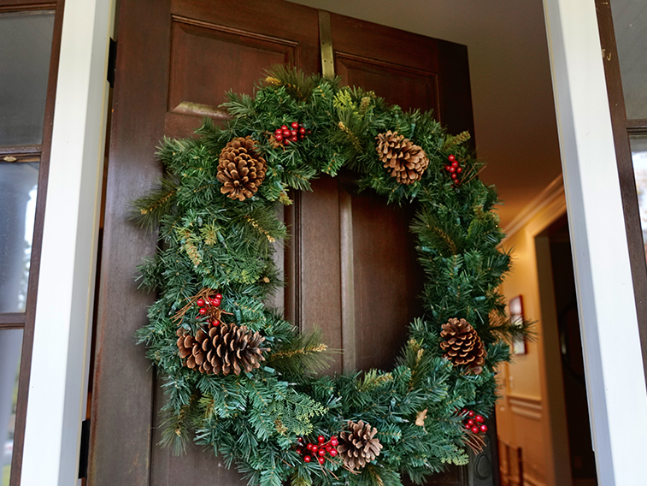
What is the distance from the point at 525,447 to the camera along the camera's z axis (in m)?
4.99

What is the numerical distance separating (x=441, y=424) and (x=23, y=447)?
0.89 meters

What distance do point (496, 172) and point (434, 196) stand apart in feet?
7.86

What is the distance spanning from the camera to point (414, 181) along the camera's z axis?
1481 mm

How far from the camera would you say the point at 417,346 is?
1.40 metres

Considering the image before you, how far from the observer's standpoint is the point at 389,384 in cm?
134

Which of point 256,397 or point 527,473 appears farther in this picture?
point 527,473

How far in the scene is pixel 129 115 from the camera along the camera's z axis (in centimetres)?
143

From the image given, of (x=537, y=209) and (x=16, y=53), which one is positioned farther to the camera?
(x=537, y=209)

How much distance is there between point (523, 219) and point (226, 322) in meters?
3.94

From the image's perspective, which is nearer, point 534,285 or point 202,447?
point 202,447

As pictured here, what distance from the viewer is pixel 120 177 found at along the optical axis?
139 cm

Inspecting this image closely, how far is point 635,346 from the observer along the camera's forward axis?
1.19 metres

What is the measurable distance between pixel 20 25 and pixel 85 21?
199 mm

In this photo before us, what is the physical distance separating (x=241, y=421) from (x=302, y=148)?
0.63 meters

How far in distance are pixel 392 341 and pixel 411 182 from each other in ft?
1.35

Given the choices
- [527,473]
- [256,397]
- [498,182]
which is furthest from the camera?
[527,473]

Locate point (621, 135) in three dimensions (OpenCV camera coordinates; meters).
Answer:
(0.65, -0.23, 1.31)

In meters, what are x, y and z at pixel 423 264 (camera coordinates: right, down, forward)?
(0.26, 0.06, 1.53)

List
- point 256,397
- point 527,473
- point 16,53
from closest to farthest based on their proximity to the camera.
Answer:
point 256,397
point 16,53
point 527,473

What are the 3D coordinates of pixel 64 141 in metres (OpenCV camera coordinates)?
(-0.59, -0.23, 1.34)

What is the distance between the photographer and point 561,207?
3974mm

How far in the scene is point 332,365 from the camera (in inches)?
57.8
